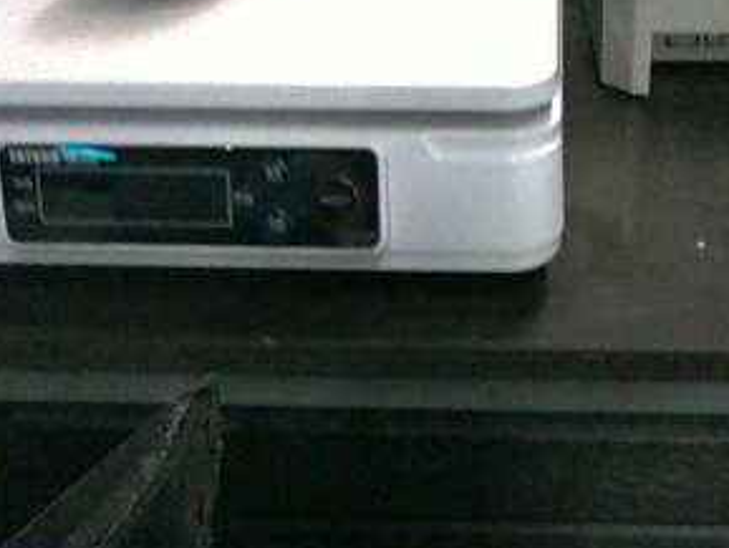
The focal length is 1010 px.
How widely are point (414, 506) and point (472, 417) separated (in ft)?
0.158

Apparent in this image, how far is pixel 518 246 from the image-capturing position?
354mm

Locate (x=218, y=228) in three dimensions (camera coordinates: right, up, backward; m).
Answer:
(-0.049, 0.016, -0.360)

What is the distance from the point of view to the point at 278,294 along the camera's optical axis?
38.7 centimetres

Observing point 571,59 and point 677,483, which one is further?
point 571,59

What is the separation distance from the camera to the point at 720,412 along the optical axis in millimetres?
359

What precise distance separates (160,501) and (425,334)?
277mm

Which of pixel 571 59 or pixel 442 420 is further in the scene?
pixel 571 59

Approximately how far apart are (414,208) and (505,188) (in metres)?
0.032

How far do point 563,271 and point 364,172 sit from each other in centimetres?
9.4

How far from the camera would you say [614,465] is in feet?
1.233

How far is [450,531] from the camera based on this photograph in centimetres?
40.2

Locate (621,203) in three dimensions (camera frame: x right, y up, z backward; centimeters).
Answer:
(11.1, 3.0, -42.8)

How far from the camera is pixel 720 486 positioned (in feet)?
1.234

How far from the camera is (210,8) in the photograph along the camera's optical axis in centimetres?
39.9

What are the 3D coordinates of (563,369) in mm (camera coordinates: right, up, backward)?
(70, -34, -356)

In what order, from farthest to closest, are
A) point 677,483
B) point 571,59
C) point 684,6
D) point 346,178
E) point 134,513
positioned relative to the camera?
1. point 571,59
2. point 684,6
3. point 677,483
4. point 346,178
5. point 134,513

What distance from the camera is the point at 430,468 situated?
15.18 inches

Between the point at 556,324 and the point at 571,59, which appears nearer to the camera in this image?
the point at 556,324

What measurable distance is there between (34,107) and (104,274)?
0.075m

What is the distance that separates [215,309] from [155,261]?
0.028 metres

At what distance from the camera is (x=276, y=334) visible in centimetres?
37.0

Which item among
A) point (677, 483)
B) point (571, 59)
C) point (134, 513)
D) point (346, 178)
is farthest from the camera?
point (571, 59)
